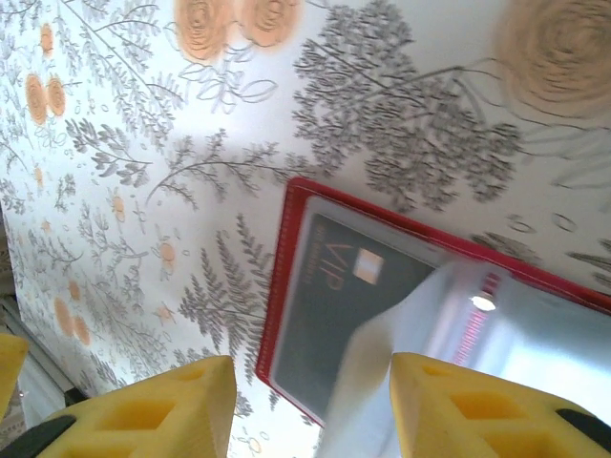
What distance lies between the card holder at 287,259 and the tips of the gripper?
72 mm.
